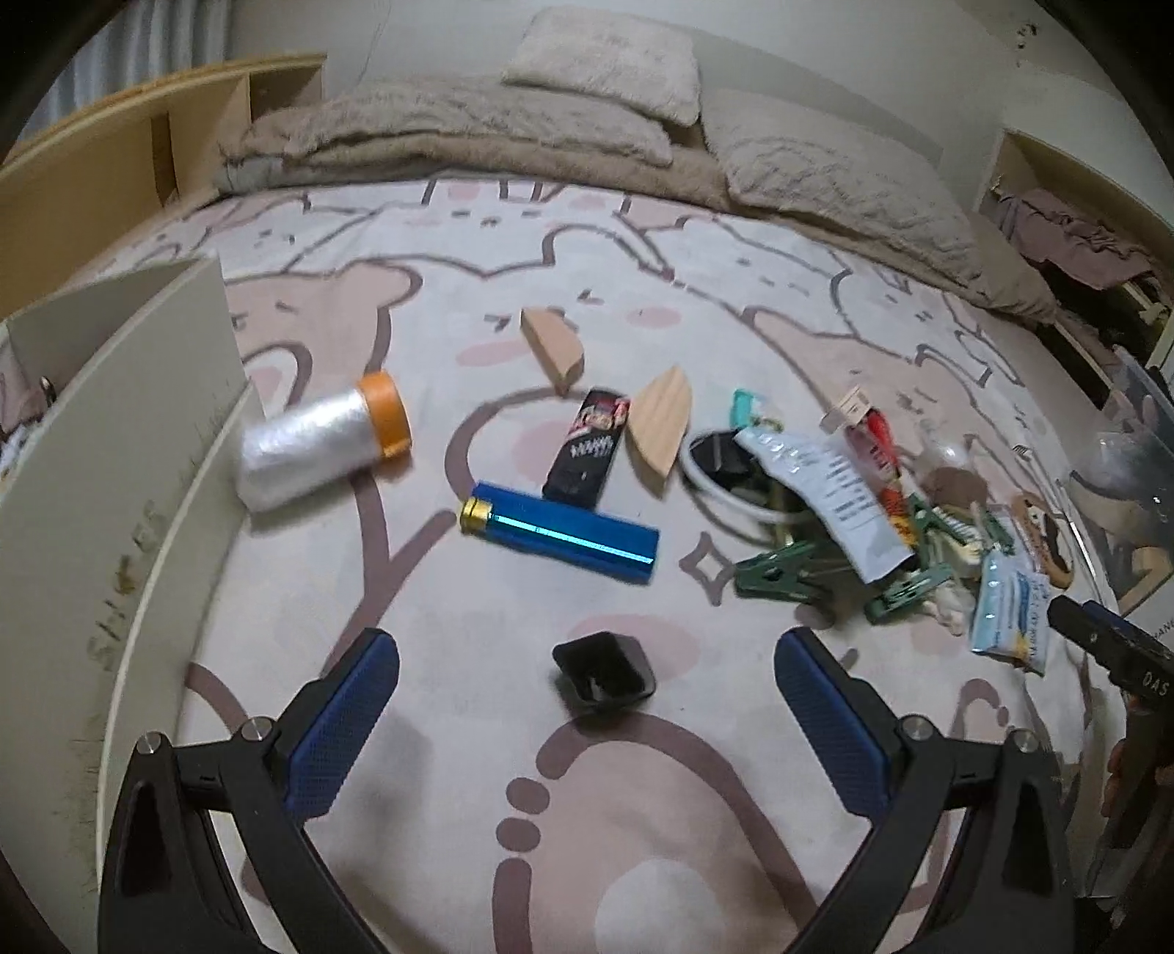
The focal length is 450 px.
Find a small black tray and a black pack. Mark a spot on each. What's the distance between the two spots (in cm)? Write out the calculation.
Small black tray: pixel (606, 672), depth ≈ 13.5 cm
Black pack: pixel (591, 456), depth ≈ 21.3 cm
Offset across the image ≈ 7.6 cm
Depth offset = 21.3 - 13.5 = 7.8 cm
Total distance = √(offset across the image² + depth offset²) = √(7.6² + 7.8²) = 10.9 cm
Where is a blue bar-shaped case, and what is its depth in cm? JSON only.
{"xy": [566, 533], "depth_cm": 18.4}
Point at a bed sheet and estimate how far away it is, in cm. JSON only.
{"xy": [514, 771], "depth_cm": 12.9}
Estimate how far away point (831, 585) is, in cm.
19.0
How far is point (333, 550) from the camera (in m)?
0.172
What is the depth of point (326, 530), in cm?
17.8
